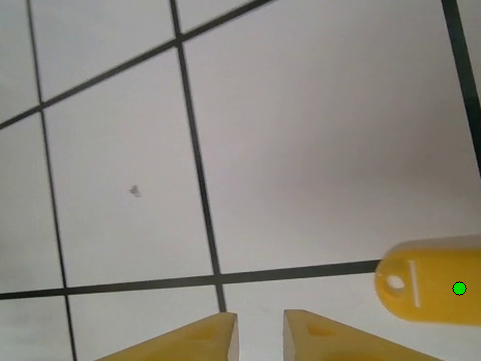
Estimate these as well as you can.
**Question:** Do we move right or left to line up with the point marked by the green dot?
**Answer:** right

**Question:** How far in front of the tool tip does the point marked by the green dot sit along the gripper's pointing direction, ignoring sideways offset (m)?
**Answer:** 0.022

